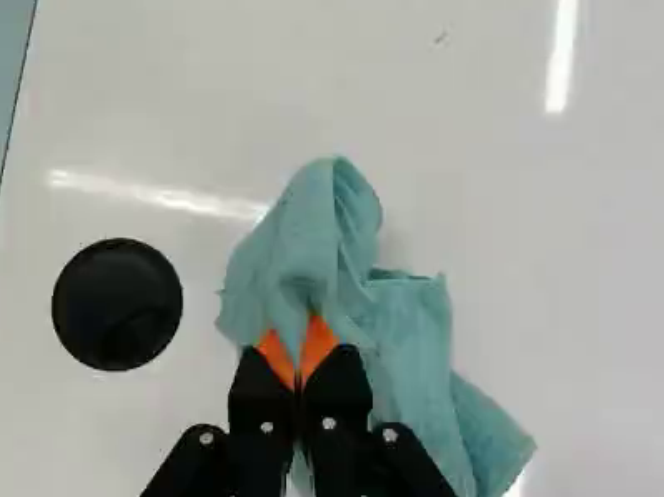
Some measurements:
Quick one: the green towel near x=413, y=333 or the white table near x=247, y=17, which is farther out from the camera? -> the white table
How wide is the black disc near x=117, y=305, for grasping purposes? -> 8.5 centimetres
